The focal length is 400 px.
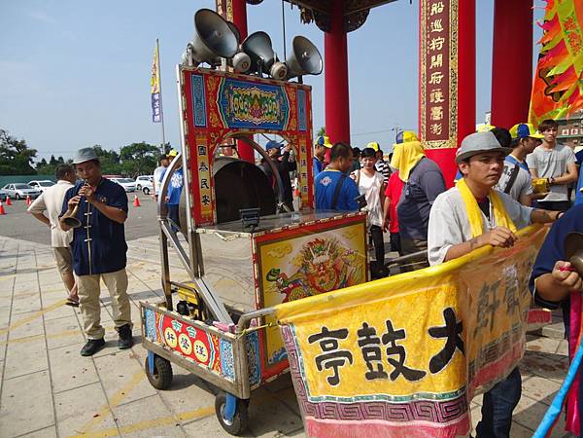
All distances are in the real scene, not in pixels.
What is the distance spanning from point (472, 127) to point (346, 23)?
7.22 m

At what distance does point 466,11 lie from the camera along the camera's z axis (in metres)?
6.87

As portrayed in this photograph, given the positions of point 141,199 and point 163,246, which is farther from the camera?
point 141,199

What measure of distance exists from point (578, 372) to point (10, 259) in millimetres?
10442

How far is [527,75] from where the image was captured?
907 centimetres

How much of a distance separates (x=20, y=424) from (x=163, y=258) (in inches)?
57.2

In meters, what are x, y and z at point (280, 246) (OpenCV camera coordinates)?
(-0.07, 0.18, 2.59)

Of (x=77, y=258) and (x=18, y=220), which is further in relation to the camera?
(x=18, y=220)

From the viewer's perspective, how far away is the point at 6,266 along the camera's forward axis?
27.0 feet

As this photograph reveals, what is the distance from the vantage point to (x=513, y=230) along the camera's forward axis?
2.08 m

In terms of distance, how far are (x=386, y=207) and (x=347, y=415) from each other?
368cm

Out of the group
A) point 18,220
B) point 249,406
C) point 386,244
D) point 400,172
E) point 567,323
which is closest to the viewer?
point 567,323

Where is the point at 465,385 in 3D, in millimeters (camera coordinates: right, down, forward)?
(673, 643, 1556)

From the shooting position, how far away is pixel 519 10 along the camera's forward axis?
8.81m

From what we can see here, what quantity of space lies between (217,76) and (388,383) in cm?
227

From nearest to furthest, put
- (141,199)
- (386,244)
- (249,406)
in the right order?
1. (249,406)
2. (386,244)
3. (141,199)

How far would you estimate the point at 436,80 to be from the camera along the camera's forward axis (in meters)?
7.29

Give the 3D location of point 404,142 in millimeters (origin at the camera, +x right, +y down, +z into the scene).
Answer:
(1030, -694, 3670)

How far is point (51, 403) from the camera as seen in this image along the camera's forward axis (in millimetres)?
3033

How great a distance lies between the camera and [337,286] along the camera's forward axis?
9.95 feet

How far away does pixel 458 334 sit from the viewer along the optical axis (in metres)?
1.51

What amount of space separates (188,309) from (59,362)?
154 centimetres

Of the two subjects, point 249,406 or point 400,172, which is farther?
point 400,172
